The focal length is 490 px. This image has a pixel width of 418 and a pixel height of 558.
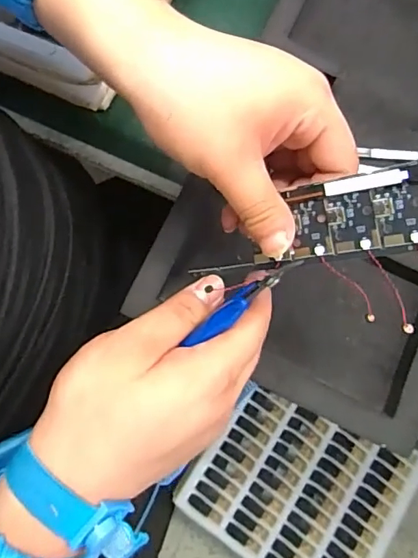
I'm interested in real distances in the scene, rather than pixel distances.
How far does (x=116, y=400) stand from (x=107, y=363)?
0.70 inches

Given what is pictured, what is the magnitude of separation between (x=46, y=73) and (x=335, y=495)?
2.868 feet

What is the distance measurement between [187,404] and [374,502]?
2.711 feet

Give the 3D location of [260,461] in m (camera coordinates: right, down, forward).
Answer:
(0.090, 0.309, 0.943)

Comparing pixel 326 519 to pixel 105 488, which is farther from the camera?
pixel 326 519

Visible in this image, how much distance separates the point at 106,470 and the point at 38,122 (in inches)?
11.05

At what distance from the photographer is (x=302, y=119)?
218 millimetres

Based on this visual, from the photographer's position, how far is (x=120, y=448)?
9.59 inches

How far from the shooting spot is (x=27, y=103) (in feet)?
1.272

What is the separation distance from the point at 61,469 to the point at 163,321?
80 millimetres

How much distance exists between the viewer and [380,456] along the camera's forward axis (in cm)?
95.1

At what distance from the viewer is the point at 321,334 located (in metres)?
0.388

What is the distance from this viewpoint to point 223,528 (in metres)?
0.921

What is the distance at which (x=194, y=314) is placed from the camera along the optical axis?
0.271 meters

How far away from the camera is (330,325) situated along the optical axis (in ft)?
1.274

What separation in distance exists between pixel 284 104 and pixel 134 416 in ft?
0.524

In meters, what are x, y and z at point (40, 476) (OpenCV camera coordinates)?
(-0.079, 0.088, 0.248)

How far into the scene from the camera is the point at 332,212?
9.35 inches

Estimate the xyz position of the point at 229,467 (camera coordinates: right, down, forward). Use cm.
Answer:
(3.5, 31.8, 94.2)
